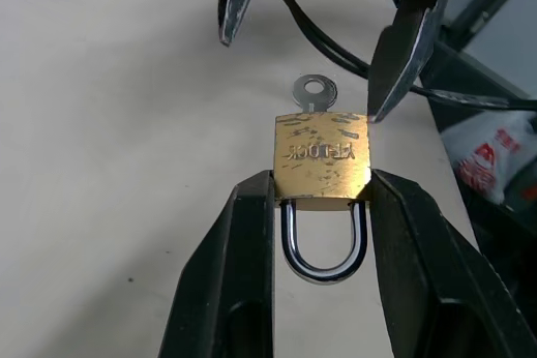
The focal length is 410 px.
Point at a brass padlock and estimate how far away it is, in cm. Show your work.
Location: (322, 172)
Opposite edges: (274, 179), (369, 179)
Span in pixels = 369 - 274 = 95 px
Actual span ≈ 2.2 cm
Depth = focal length · actual span / span in pixels = 410 · 2.2 / 95 = 9.5 cm
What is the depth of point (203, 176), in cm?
20.2
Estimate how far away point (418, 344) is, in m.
0.064
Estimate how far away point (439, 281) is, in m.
0.061
